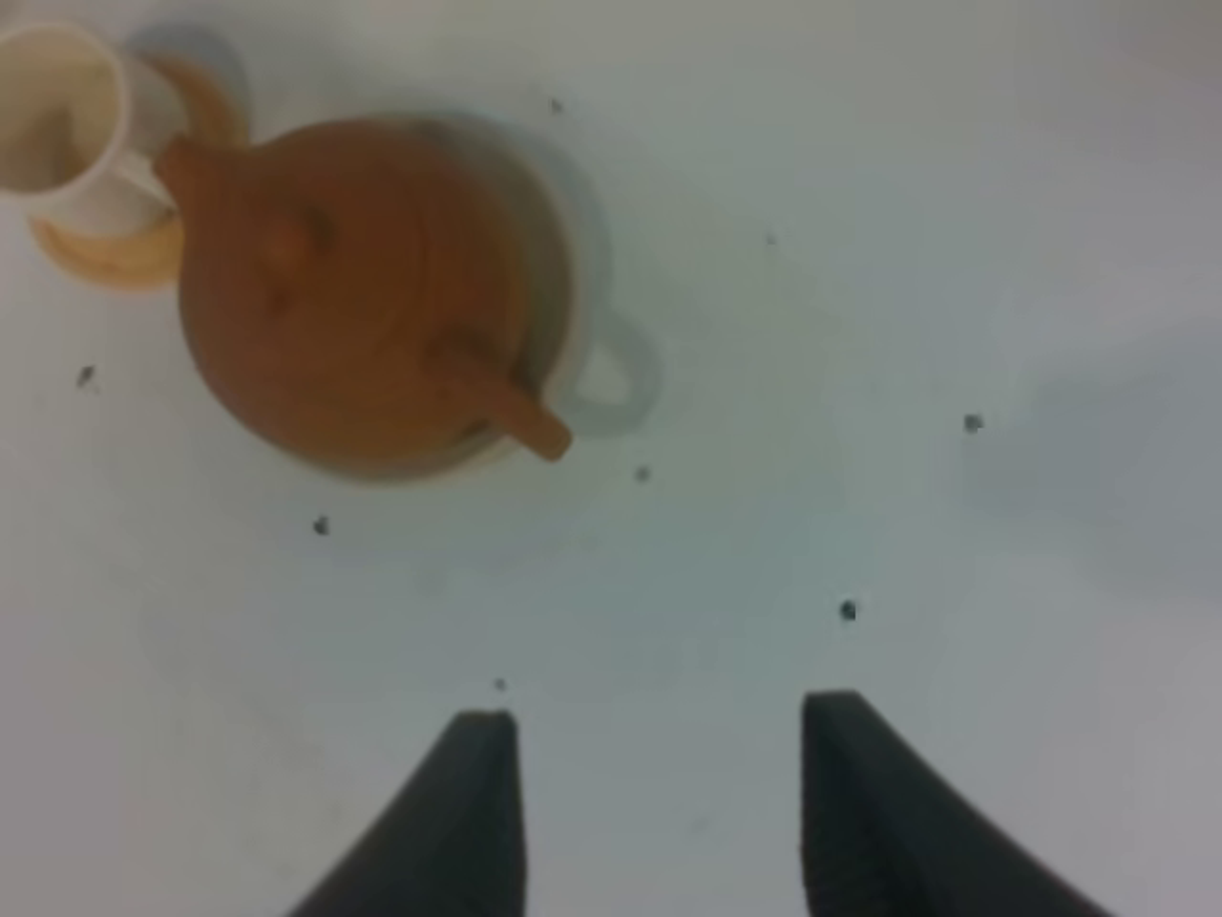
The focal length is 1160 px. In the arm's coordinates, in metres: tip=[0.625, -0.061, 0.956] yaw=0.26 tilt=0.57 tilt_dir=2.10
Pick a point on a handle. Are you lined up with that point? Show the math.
Handle: pixel (455, 362)
Going straight down, the gripper lands at: (720, 677)
Offset right in the image ≈ -0.060 m
Offset up in the image ≈ 0.076 m
Image right, in the arm's axes = (cos(yaw), sin(yaw)) = (cos(0.26), sin(0.26)) = (0.966, 0.257)
Image up, in the arm's axes = (-sin(yaw), cos(yaw)) = (-0.257, 0.966)
Move = offset right × image right + offset up × image up = -0.060 × (0.966, 0.257) + 0.076 × (-0.257, 0.966) = (-0.077, 0.058) m
New position = tip + move = (0.625, -0.061) + (-0.077, 0.058) = (0.548, -0.003) m
Distance to move = √((-0.077)² + 0.058²) = 0.096 m
Lined up (within 0.02 m)? 0.096 ≥ 0.02, so no
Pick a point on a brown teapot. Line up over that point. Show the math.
Brown teapot: pixel (358, 287)
Going straight down, the gripper lands at: (720, 677)
Offset right in the image ≈ -0.081 m
Offset up in the image ≈ 0.092 m
Image right, in the arm's axes = (cos(yaw), sin(yaw)) = (cos(0.26), sin(0.26)) = (0.966, 0.257)
Image up, in the arm's axes = (-sin(yaw), cos(yaw)) = (-0.257, 0.966)
Move = offset right × image right + offset up × image up = -0.081 × (0.966, 0.257) + 0.092 × (-0.257, 0.966) = (-0.102, 0.068) m
New position = tip + move = (0.625, -0.061) + (-0.102, 0.068) = (0.523, 0.007) m
Distance to move = √((-0.102)² + 0.068²) = 0.123 m
Lined up before the move (within 0.02 m)? 0.123 ≥ 0.02, so no
